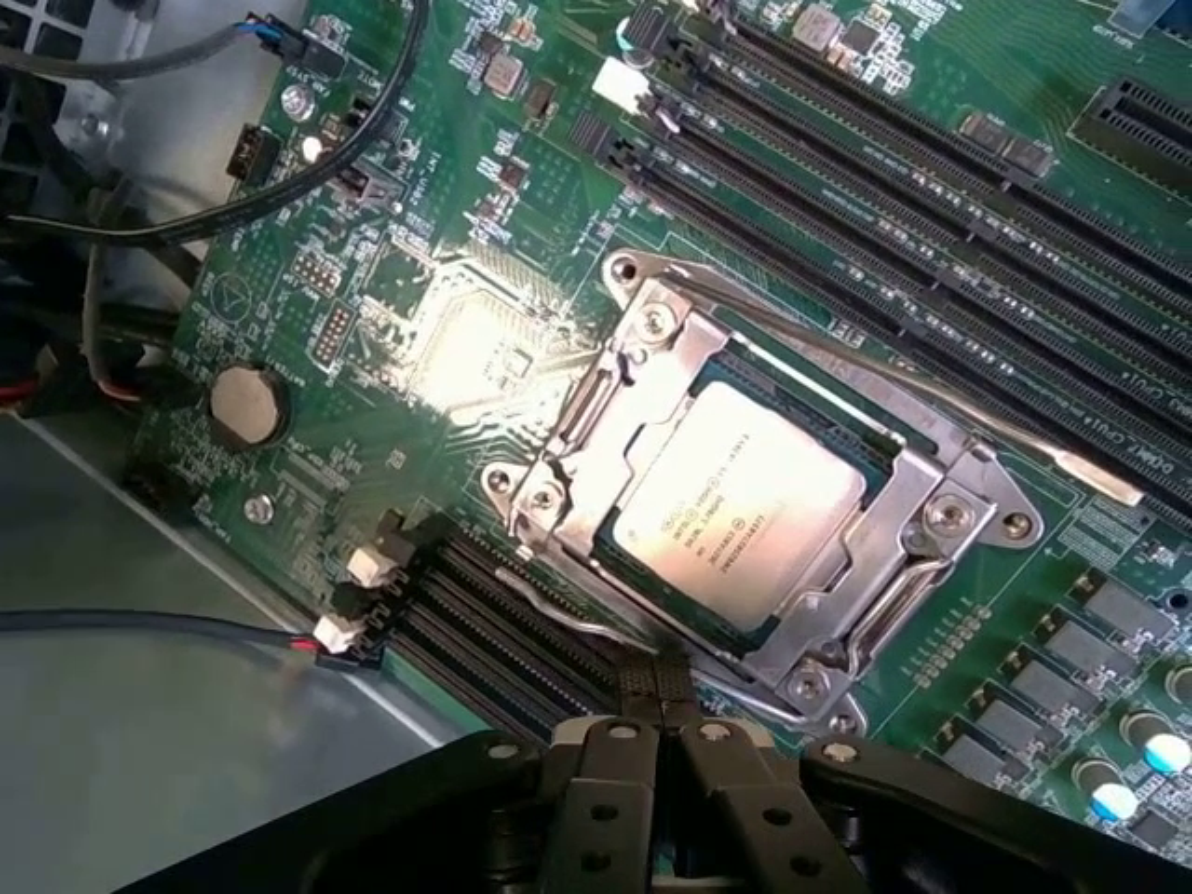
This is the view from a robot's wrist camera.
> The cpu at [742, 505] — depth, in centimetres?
14.7 centimetres
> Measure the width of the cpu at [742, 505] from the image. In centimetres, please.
3.7 centimetres
